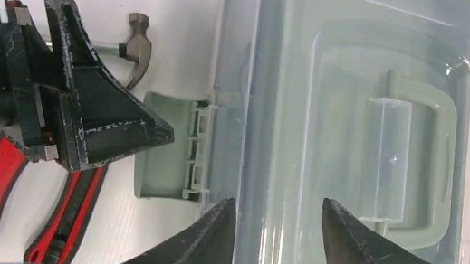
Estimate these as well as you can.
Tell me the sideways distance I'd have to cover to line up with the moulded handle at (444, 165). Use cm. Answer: 11.3 cm right
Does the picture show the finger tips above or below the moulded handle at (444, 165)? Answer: below
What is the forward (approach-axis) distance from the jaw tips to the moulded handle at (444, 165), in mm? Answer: 81 mm
